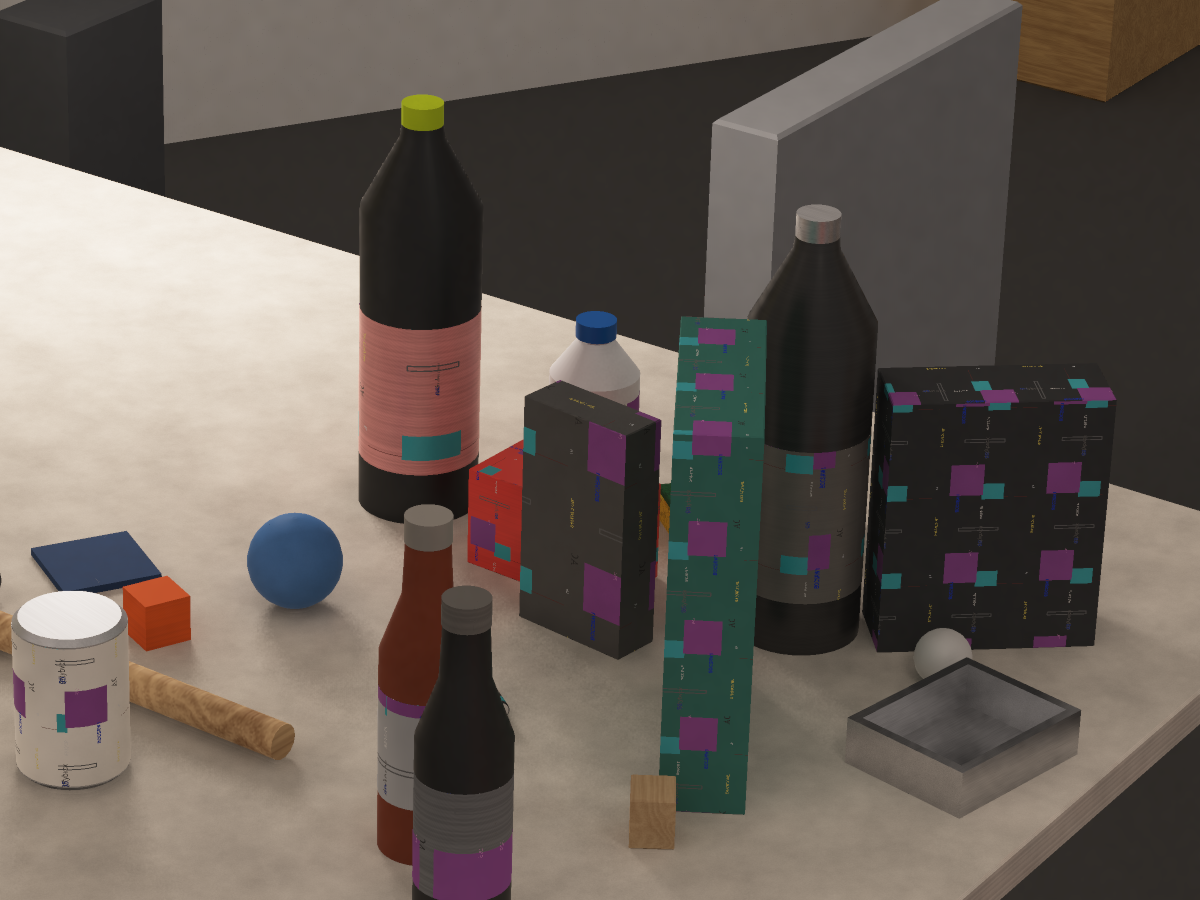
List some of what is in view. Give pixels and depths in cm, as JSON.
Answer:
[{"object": "tile", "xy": [95, 563], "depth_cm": 297.2}]

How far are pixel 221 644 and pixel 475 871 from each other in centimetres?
43.2

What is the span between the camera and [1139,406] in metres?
4.980

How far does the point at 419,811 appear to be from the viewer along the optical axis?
8.223ft

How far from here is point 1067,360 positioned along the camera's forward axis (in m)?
5.093

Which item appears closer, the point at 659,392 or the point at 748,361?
the point at 748,361

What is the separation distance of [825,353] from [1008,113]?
163.0 centimetres

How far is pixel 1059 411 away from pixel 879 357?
144.4cm

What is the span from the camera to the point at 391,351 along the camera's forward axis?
9.834ft

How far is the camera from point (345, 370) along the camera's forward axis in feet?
10.790

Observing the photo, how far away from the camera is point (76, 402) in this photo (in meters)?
3.222

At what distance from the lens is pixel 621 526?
2.833 meters

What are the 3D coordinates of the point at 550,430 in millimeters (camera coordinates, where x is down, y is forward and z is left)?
(-13, 2850, 34)

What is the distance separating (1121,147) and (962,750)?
305.3 centimetres

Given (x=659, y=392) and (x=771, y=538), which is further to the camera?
(x=659, y=392)

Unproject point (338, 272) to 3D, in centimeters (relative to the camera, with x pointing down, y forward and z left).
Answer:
(-14.6, 346.1, 21.5)

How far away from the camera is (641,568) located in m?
2.865

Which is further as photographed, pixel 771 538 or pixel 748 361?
pixel 771 538
